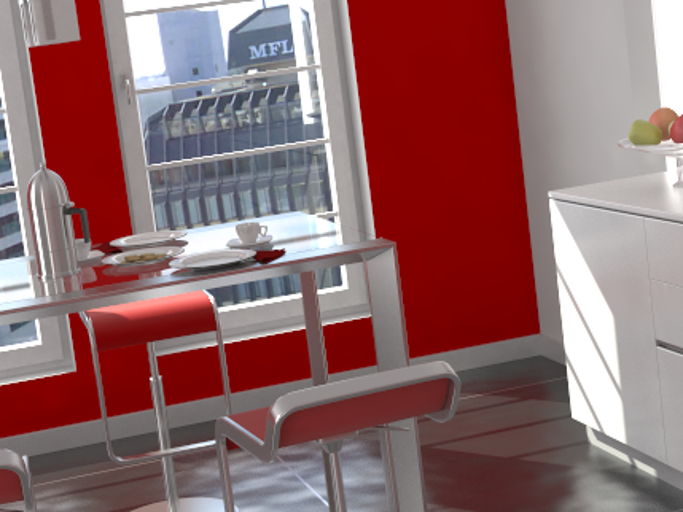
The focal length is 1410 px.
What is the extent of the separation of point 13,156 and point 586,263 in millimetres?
2276

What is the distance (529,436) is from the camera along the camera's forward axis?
507 cm

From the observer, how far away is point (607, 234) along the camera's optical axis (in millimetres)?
4441

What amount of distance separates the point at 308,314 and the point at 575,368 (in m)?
1.15

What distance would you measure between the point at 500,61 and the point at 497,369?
1.29 meters

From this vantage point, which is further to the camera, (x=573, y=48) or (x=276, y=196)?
(x=276, y=196)

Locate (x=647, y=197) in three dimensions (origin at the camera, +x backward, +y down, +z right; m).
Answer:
(-4.38, -0.18, 0.93)

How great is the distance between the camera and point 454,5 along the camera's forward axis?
585 centimetres

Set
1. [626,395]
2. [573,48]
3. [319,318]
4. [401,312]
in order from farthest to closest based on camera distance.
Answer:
[573,48] → [626,395] → [319,318] → [401,312]

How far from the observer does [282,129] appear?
19.1 feet

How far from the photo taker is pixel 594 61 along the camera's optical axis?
5.30 metres

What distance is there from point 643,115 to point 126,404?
7.48ft

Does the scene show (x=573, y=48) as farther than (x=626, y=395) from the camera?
Yes

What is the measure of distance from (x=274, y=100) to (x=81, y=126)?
0.83m

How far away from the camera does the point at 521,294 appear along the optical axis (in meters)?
6.11

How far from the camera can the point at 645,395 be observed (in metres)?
4.39

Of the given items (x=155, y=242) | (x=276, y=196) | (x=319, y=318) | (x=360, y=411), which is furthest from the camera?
(x=276, y=196)

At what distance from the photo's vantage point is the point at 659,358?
427 centimetres

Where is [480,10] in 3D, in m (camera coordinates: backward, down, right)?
(-5.88, -1.02, 0.57)

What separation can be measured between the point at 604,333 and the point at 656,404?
1.08 feet

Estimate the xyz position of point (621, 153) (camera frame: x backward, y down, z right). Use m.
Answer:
(-5.23, -0.38, 1.02)

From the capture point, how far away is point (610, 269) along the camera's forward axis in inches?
176

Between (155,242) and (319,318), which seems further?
(319,318)
